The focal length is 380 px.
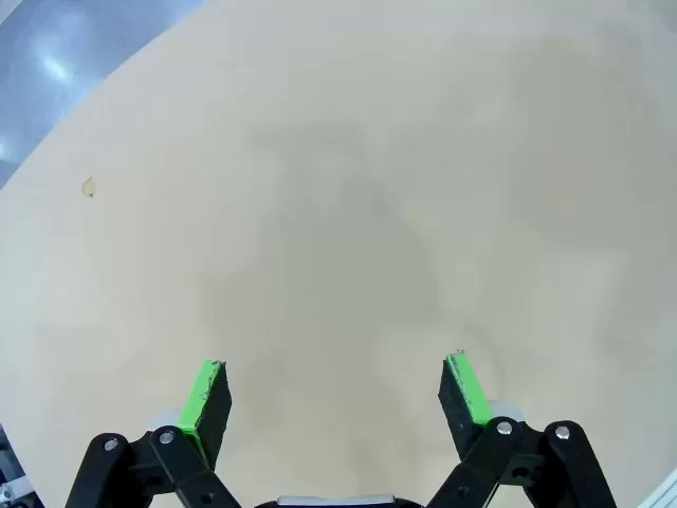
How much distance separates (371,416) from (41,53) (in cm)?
235.4

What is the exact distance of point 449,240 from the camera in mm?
245

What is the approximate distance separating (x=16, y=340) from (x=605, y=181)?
21.09 inches

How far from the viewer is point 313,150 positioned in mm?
262

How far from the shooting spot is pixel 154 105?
28.2 centimetres

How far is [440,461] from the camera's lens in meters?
0.228

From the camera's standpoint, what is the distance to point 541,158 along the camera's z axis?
9.63 inches

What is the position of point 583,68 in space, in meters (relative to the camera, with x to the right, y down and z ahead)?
(0.208, -0.163, 0.249)

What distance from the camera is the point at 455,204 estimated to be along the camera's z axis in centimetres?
24.8

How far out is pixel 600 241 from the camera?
0.765ft

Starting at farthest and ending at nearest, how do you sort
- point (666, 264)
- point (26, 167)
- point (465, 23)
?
1. point (26, 167)
2. point (465, 23)
3. point (666, 264)

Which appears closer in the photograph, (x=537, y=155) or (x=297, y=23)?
(x=537, y=155)

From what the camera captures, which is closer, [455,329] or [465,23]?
[455,329]

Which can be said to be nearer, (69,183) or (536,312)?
(536,312)

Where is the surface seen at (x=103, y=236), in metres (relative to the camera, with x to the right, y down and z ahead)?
(-0.191, -0.019, 0.273)

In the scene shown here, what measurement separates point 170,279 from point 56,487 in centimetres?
25.9

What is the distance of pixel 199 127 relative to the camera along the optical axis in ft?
0.900

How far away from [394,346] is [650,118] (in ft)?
0.974

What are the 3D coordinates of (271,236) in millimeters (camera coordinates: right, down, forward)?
(-45, -16, 258)

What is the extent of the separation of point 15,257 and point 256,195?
26.6 cm

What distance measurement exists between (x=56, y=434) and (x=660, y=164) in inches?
22.93

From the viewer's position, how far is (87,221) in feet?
0.907

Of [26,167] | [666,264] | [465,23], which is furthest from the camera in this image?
[26,167]
